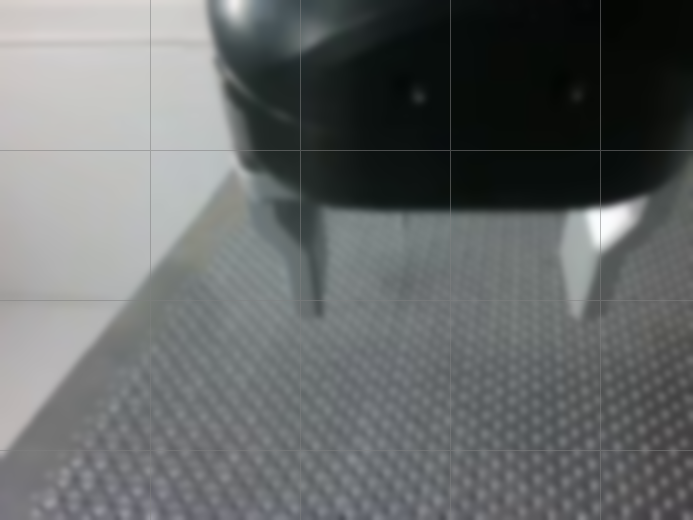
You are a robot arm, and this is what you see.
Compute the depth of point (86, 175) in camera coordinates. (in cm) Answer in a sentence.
It's about 176.4 centimetres away.

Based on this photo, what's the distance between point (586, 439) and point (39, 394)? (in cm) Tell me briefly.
Somewhere around 152.0 centimetres.

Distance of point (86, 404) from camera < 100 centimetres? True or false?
true

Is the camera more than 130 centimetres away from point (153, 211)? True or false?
true

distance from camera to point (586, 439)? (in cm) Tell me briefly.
About 54.7 centimetres.

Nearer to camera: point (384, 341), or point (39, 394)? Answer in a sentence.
That's point (384, 341).

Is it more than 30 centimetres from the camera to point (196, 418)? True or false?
true

